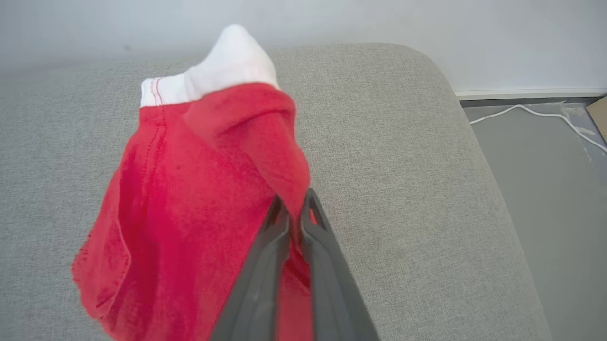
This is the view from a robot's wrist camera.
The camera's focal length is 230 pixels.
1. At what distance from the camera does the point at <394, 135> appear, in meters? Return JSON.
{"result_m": 0.254}
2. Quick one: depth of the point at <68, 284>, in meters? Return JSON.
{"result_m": 0.172}
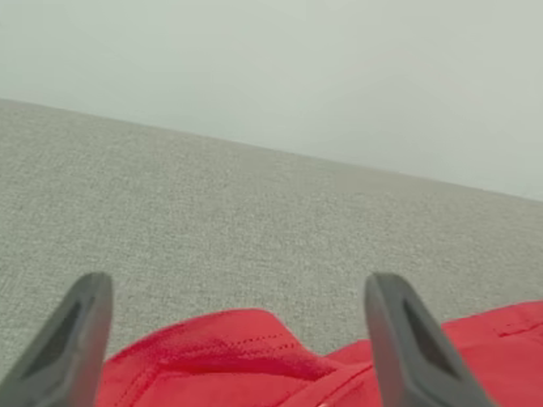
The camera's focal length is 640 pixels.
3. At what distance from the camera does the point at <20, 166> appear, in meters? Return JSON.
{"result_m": 0.347}
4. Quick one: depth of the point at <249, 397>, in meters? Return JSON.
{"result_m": 0.207}
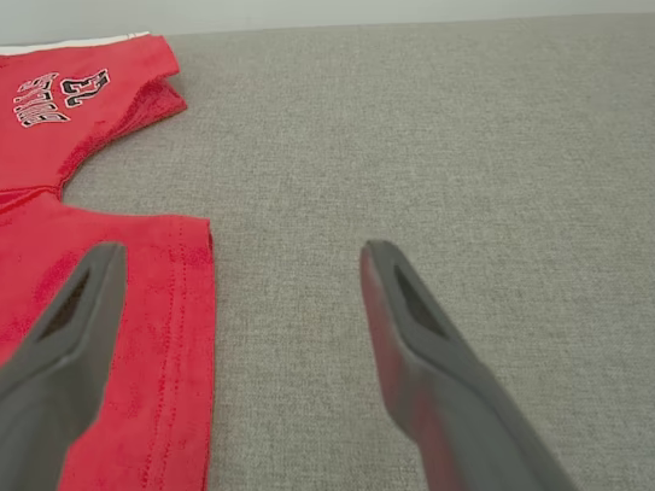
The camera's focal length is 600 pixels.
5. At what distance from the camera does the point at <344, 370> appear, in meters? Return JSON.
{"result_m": 0.222}
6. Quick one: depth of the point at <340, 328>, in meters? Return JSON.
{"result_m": 0.232}
